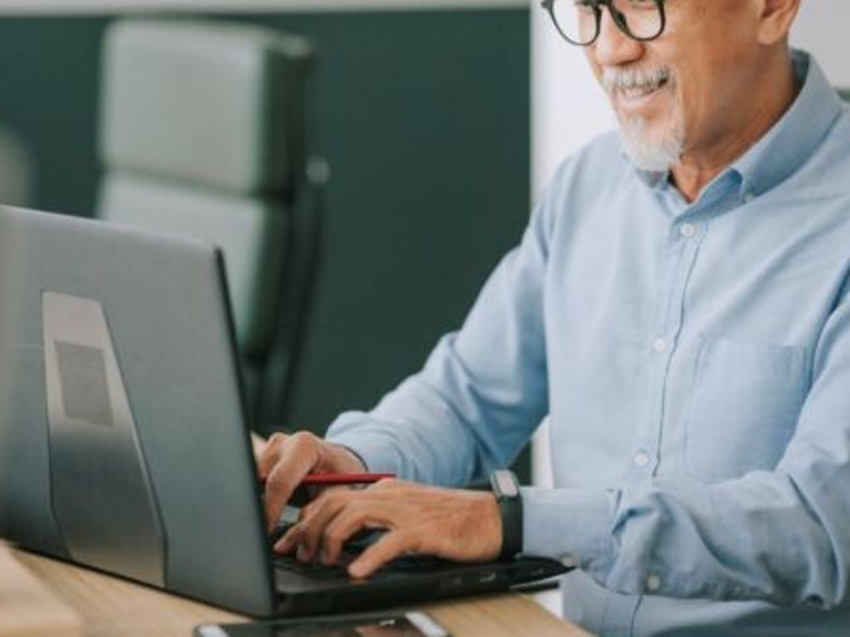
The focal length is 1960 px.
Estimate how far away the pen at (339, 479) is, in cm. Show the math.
Edge pixels: (299, 480), (386, 480)
Physical size parallel to the image plane ≈ 7.1 cm
Size in the image = 386 - 299 = 87 px
Depth = focal length * physical size / size in the image = 1960 * 7.1 / 87 = 160.0 cm
